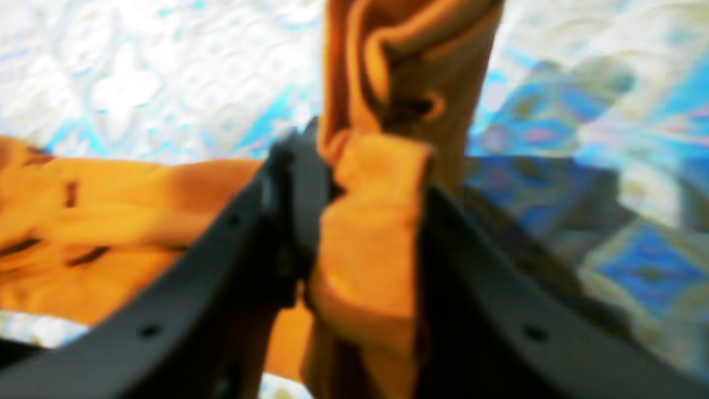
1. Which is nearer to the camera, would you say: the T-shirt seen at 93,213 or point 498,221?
point 498,221
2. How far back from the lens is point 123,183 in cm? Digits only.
32.7
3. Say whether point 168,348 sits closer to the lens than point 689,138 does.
Yes
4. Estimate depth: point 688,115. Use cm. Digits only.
20.2
